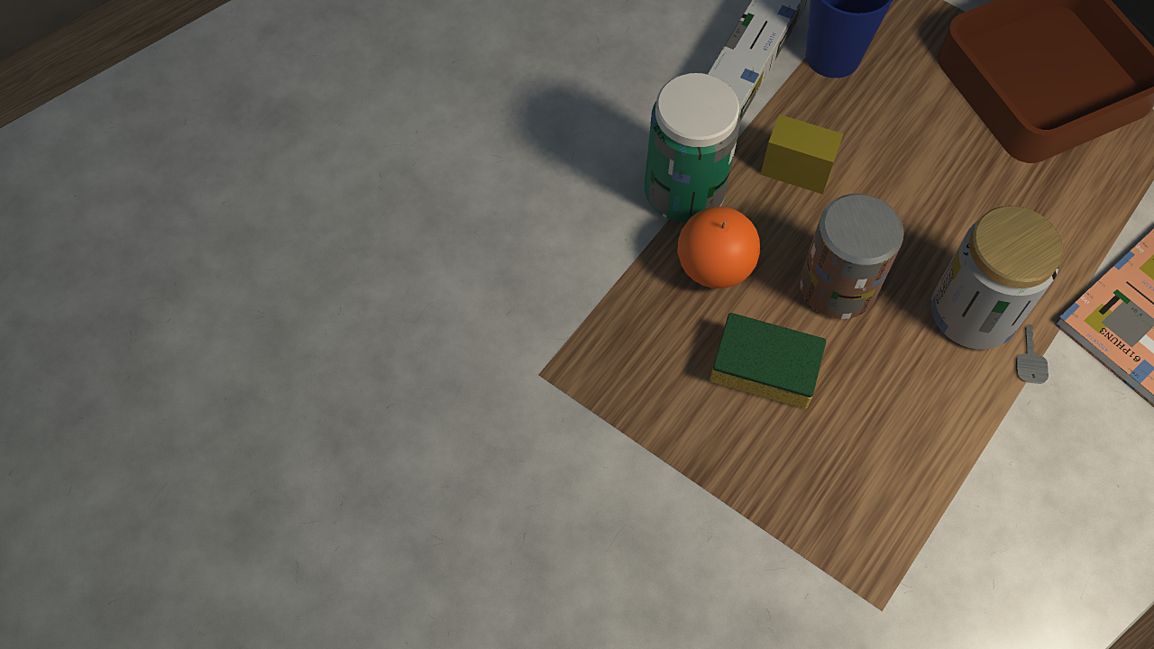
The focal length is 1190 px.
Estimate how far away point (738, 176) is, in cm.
120.4
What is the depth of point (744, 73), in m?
1.22
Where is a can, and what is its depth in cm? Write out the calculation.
Location: (850, 255)
Edge pixels: (821, 314), (876, 197)
Size in pixels = sqrt((876 - 821)^2 + (314 - 197)^2) = 129 px
Physical size ≈ 12.3 cm
Depth = focal length * physical size / size in pixels = 1190 * 12.3 / 129 = 113.5 cm
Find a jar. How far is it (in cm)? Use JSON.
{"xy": [691, 145], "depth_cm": 106.5}
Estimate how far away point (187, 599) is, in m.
1.00
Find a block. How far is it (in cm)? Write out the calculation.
Location: (801, 153)
Edge pixels: (768, 143), (832, 164)
Size in pixels = sqrt((832 - 768)^2 + (164 - 143)^2) = 67 px
Physical size ≈ 6.5 cm
Depth = focal length * physical size / size in pixels = 1190 * 6.5 / 67 = 115.4 cm
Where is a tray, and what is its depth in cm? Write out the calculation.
Location: (1049, 72)
Edge pixels: (968, 101), (1136, 29)
Size in pixels = sqrt((1136 - 968)^2 + (101 - 29)^2) = 183 px
Physical size ≈ 19.1 cm
Depth = focal length * physical size / size in pixels = 1190 * 19.1 / 183 = 124.2 cm
